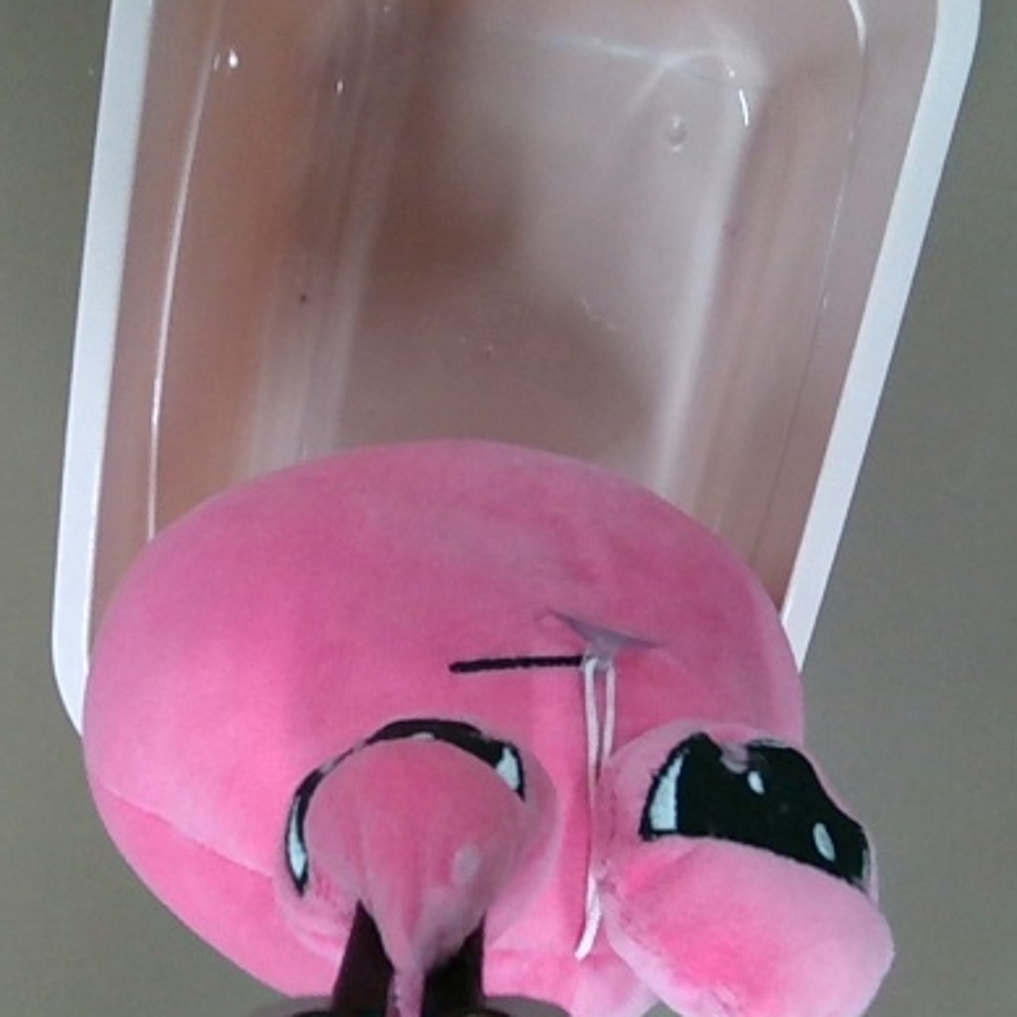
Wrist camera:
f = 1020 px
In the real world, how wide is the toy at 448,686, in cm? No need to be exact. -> Somewhere near 15 cm.
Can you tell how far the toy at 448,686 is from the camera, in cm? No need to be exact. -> Close to 19 cm.
